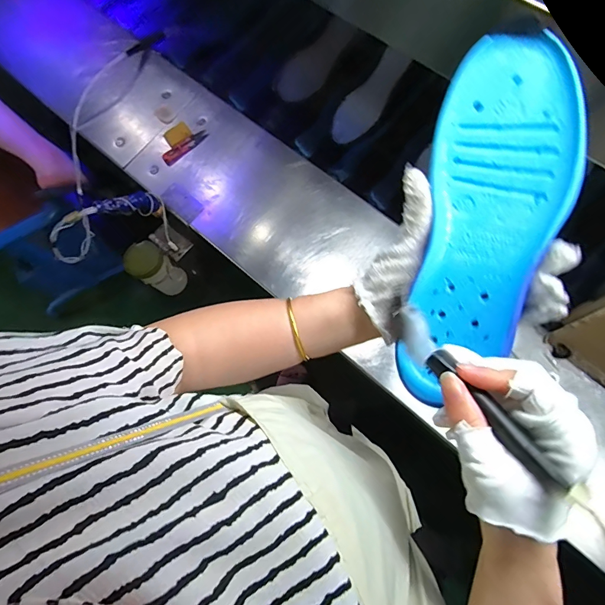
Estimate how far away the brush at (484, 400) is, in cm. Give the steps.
Edge pixels: (399, 312), (566, 494)
Physical span parallel to the image plane ≈ 15.2 cm
Span in the image = sqrt((566 - 399)^2 + (494 - 312)^2) = 247 px
Focal length ≈ 400 px
Depth = focal length * physical span / span in the image = 400 * 15.2 / 247 = 24.6 cm
